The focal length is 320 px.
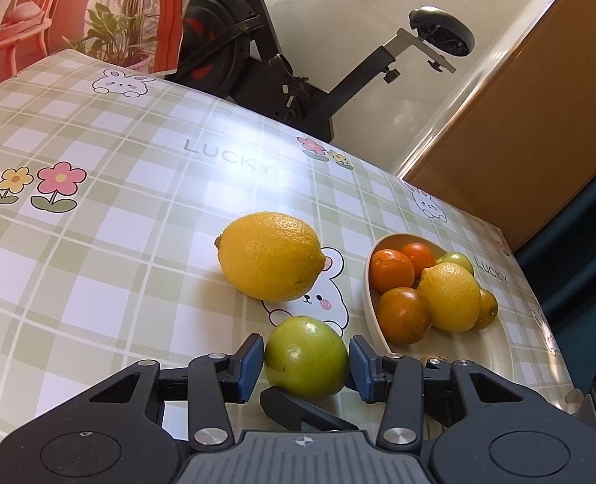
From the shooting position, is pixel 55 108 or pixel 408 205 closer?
pixel 55 108

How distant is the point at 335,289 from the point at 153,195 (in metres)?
0.154

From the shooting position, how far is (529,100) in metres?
0.450

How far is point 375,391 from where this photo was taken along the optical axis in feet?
0.317

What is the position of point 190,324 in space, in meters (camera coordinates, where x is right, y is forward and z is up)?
(-0.061, 0.168, -0.045)

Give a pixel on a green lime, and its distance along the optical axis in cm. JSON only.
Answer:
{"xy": [306, 356], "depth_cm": 12.9}

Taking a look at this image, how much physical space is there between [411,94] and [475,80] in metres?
0.465

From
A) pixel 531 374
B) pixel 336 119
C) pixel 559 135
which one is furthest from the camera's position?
pixel 336 119

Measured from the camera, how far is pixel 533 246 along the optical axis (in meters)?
0.574

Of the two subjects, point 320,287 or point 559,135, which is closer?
point 320,287

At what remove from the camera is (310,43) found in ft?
3.592

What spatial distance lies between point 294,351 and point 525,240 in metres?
0.692

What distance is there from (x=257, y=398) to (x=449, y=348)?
7.23 inches

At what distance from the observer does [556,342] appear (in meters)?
0.441

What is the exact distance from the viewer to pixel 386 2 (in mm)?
890

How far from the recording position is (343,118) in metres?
1.241

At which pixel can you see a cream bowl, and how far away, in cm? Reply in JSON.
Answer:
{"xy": [371, 315], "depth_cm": 20.4}

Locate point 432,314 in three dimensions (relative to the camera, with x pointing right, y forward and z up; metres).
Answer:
(0.107, 0.235, -0.057)

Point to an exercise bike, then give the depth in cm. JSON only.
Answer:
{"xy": [262, 84], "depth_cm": 97.4}

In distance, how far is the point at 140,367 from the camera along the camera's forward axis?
84 mm

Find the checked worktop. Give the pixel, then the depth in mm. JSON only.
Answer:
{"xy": [97, 255], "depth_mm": 165}

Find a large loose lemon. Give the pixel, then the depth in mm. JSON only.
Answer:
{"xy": [271, 255], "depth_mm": 170}

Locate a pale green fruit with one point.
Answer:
[457, 259]
